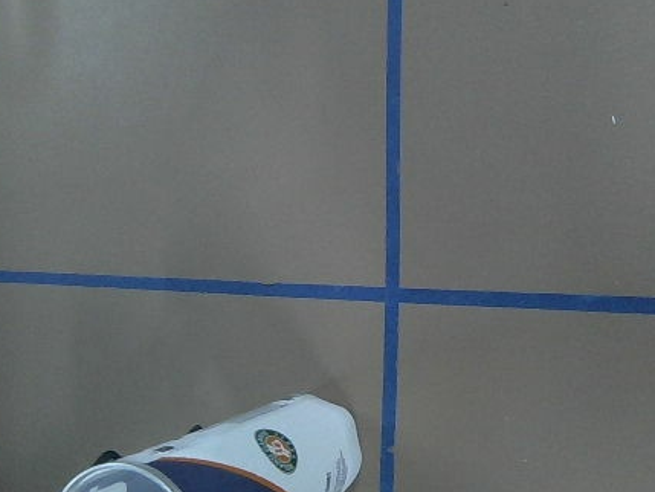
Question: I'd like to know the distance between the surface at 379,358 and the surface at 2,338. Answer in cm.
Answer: 34.9cm

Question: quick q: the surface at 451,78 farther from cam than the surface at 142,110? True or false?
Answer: false

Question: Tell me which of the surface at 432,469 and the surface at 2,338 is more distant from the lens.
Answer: the surface at 2,338

